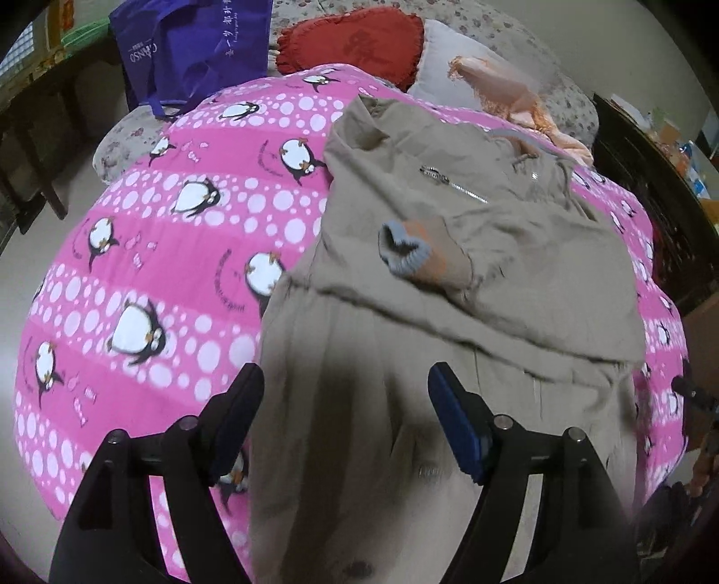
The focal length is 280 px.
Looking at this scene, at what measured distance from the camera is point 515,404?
0.165 metres

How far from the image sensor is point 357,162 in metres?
0.226

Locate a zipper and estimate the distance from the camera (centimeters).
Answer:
(454, 184), 24.6 centimeters

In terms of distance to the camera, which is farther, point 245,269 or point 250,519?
point 245,269

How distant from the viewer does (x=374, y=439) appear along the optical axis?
0.153 metres

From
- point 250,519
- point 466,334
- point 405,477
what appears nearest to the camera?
point 250,519

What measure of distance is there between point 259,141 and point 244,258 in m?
0.142

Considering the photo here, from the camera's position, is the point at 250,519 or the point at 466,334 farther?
the point at 466,334

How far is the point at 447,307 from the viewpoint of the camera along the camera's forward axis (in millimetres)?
184

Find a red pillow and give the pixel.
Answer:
(355, 45)

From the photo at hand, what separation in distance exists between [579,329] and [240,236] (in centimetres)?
30.8

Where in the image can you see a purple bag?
(189, 50)

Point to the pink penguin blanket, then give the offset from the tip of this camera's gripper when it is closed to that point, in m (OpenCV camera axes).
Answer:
(148, 252), offset (-0.169, -0.071, 0.062)

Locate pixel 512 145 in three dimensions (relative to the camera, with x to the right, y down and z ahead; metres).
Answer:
(0.211, -0.188, 0.267)

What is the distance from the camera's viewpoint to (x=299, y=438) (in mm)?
146

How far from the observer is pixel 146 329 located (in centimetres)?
16.5

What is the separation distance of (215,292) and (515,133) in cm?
41.3

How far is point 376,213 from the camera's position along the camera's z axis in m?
0.229

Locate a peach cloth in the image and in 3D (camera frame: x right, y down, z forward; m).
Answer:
[508,90], at (0.401, -0.504, 0.456)

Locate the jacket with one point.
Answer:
(450, 279)

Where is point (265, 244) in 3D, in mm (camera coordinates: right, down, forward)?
(-65, -40, 216)

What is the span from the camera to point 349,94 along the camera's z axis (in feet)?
0.875

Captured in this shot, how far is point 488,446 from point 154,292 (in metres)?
0.228
